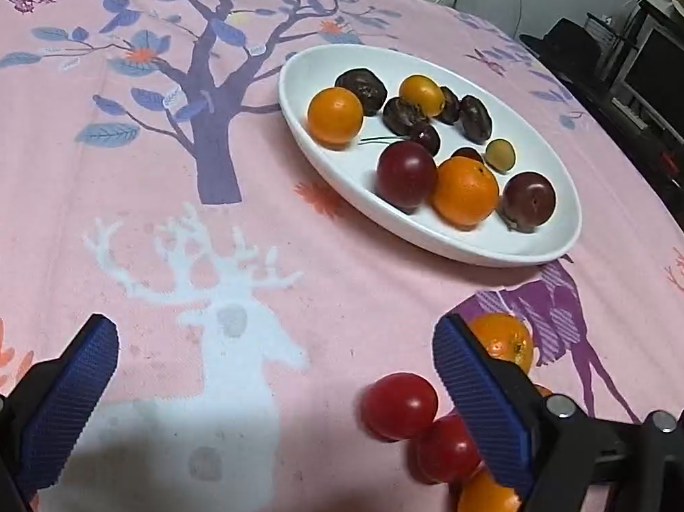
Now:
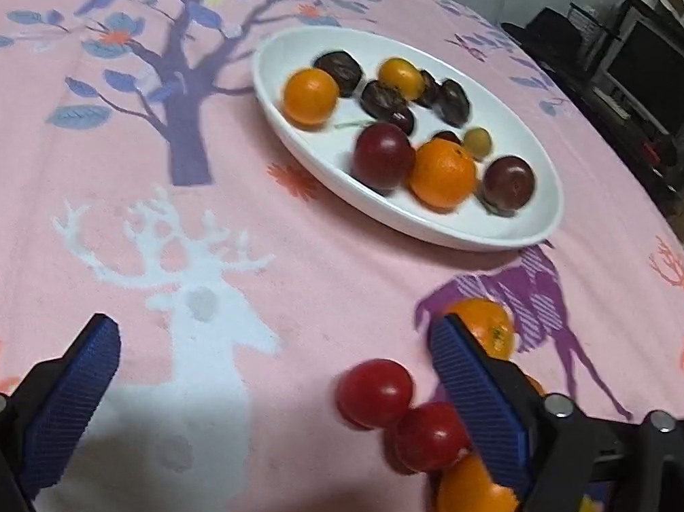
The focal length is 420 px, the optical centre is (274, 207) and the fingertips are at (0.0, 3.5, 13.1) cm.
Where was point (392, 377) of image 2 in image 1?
[417, 390]
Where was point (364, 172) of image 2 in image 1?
[389, 191]
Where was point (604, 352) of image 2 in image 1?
[621, 365]
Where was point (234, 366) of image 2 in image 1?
[263, 380]
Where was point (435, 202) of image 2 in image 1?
[457, 219]
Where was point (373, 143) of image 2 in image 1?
[397, 162]
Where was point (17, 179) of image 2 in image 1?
[47, 196]
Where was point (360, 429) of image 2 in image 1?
[384, 441]
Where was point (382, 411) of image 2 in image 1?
[406, 424]
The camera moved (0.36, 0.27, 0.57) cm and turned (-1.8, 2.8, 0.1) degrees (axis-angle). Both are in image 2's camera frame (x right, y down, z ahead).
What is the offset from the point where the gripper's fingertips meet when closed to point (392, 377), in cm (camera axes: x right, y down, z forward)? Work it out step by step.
Match in image 1: (417, 390)
Lens distortion: too large to triangulate
Depth: about 14.9 cm
Right of the camera: about 4.6 cm
Down from the camera: about 6.6 cm
From the fingertips = (right, down, depth) - fingertips = (4.6, 6.6, 14.9) - (0.0, 3.5, 13.1) = (4.6, 3.1, 1.8) cm
Between the fingers? no
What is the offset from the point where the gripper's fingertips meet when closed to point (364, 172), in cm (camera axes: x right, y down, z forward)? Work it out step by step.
Match in image 1: (389, 191)
Lens distortion: small
Corrected for the turn = (389, 191) rotated by (1.8, -2.8, -0.1) degrees = (367, 178)
Parallax in y = 178 - 172 = 6 px, too small to triangulate
Depth: about 23.5 cm
Right of the camera = (x - centre x) * depth / focal length = (364 - 274) * 23.5 / 420 = 5.0 cm
Down from the camera = (y - centre y) * depth / focal length = (172 - 207) * 23.5 / 420 = -2.0 cm
From the fingertips = (right, down, depth) - fingertips = (5.0, -2.0, 23.5) - (0.0, 3.5, 13.1) = (5.0, -5.5, 10.4) cm
Between the fingers? no
